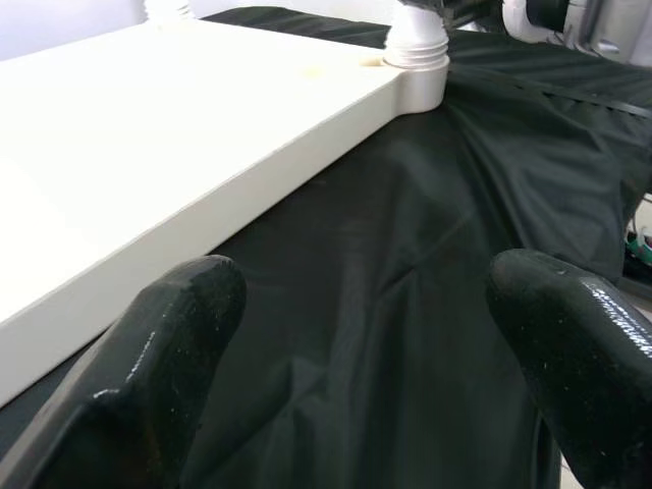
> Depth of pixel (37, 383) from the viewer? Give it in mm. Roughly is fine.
156
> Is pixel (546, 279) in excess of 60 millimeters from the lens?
Yes
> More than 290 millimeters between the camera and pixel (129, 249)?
No
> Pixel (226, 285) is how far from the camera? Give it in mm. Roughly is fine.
89
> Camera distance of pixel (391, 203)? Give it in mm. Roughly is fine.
240
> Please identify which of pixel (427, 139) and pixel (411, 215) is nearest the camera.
pixel (411, 215)
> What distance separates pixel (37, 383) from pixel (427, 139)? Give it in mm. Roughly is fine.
263
